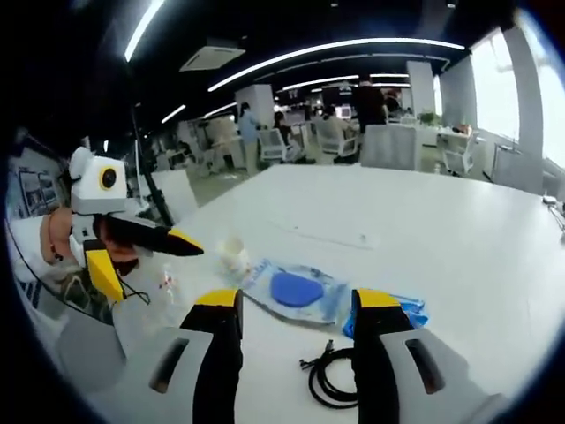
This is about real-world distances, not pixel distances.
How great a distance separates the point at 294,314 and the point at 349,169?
81.6 centimetres

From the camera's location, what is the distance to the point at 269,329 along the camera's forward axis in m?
0.277

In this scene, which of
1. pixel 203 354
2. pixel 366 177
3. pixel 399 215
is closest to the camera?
pixel 203 354

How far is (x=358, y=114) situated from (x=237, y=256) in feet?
8.510

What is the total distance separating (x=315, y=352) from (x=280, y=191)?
0.674m

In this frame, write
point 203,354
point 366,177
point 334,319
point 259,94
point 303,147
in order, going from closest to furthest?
point 203,354, point 334,319, point 366,177, point 303,147, point 259,94

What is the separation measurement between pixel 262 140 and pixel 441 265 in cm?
319.7

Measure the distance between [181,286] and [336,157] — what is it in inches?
115.45

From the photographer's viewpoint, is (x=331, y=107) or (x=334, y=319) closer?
(x=334, y=319)

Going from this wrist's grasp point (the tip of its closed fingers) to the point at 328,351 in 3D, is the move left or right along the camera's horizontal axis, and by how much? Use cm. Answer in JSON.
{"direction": "right", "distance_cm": 4.2}

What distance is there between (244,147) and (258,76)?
2.604 metres

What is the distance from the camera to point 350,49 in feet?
10.997

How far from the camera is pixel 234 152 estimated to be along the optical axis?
169.29 inches

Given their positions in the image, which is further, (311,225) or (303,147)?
(303,147)

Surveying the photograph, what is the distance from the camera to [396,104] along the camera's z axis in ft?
13.649

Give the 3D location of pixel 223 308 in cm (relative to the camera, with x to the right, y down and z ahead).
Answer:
(-3.4, 5.0, 7.7)

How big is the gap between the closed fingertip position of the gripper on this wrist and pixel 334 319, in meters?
0.184

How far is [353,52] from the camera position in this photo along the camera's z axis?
3.437 metres

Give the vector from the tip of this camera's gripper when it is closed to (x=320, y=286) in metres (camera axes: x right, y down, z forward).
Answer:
(0.043, 0.102, 0.209)

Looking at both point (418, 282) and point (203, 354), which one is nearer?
point (203, 354)

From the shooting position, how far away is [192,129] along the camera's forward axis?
14.835 ft

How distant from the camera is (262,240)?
52.3 centimetres

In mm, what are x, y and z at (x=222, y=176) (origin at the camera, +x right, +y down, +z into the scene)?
(-1699, -705, 4238)

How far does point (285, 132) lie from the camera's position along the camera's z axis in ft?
9.765

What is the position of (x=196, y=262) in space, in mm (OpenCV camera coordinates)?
(-275, 163, 465)

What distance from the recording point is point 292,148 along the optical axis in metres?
3.200

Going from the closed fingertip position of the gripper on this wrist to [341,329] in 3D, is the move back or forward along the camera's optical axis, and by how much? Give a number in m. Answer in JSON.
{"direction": "forward", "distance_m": 0.130}
